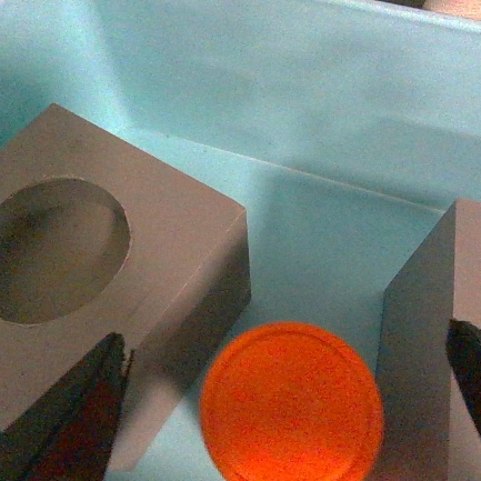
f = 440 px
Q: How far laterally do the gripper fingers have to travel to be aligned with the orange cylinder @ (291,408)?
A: 0.8 cm to the right
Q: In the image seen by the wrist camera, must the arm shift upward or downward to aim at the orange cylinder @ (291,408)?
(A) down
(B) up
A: A
